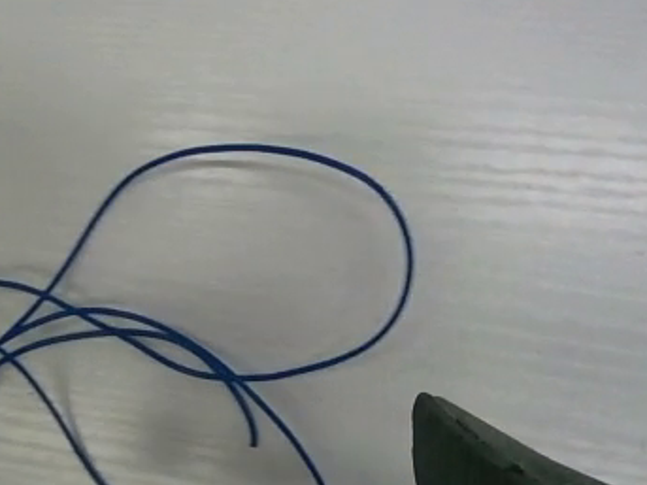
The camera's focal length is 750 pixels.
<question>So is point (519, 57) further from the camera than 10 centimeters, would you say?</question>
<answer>yes</answer>
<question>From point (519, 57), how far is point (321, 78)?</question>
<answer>~5.1 centimeters</answer>
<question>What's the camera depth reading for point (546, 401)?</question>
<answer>Maybe 20.4 centimeters.</answer>
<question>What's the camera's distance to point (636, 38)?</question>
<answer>Close to 20.6 centimeters.</answer>
